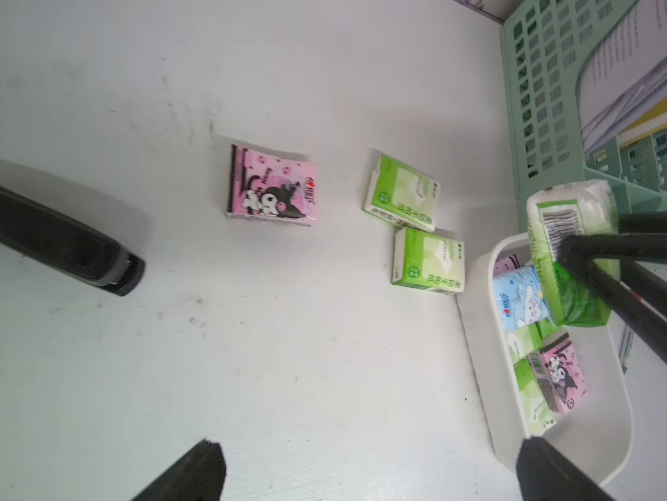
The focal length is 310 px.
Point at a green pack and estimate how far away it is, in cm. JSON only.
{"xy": [430, 265], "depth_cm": 31.3}
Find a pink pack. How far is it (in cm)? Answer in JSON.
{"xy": [271, 183], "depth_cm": 26.1}
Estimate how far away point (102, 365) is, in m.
0.220
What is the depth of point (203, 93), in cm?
27.9
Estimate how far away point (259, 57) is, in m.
0.307
